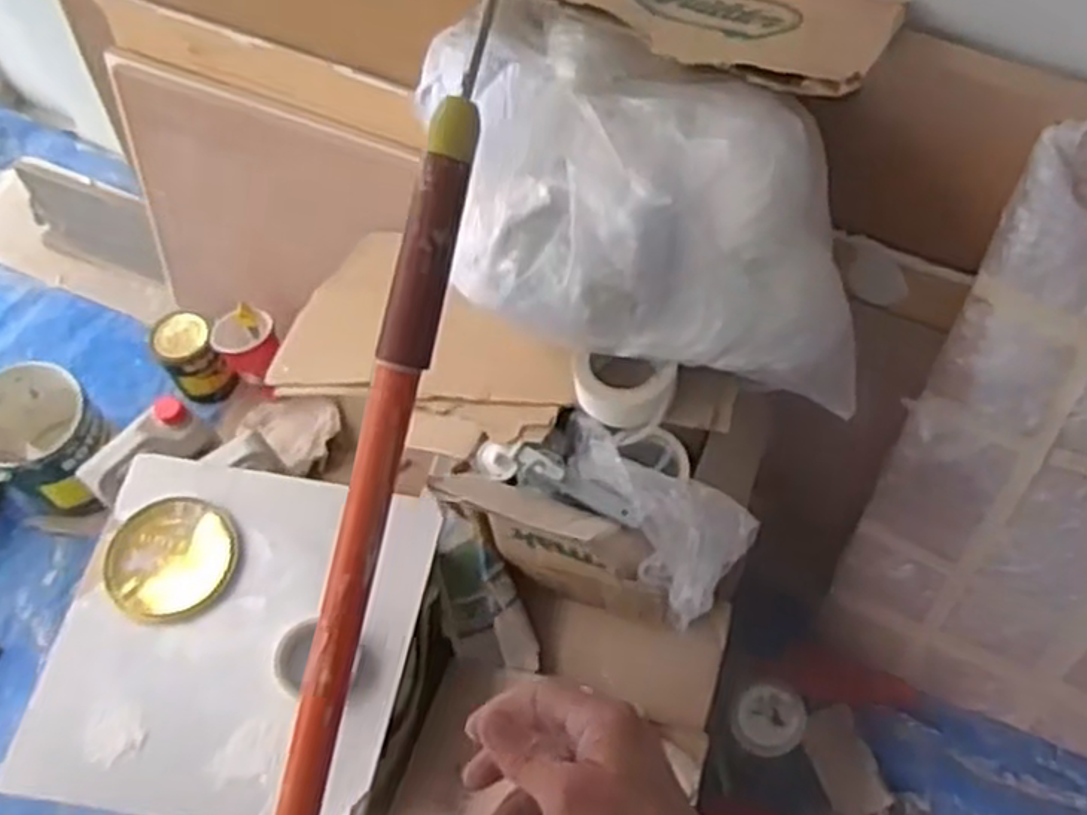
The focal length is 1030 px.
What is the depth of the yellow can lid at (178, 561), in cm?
123.4
